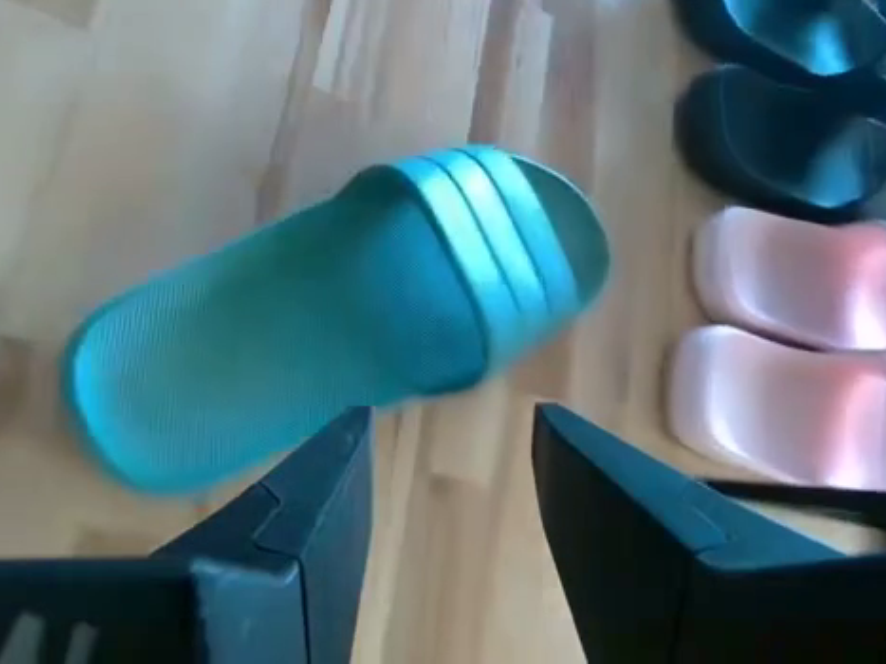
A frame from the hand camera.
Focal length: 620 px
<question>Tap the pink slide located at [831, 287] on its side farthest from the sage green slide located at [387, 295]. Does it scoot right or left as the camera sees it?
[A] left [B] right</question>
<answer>A</answer>
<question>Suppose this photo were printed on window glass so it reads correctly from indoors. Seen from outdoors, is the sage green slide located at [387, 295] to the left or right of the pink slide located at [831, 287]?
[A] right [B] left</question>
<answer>A</answer>
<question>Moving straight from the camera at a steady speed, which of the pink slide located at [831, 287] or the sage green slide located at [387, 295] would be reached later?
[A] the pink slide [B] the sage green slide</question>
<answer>A</answer>
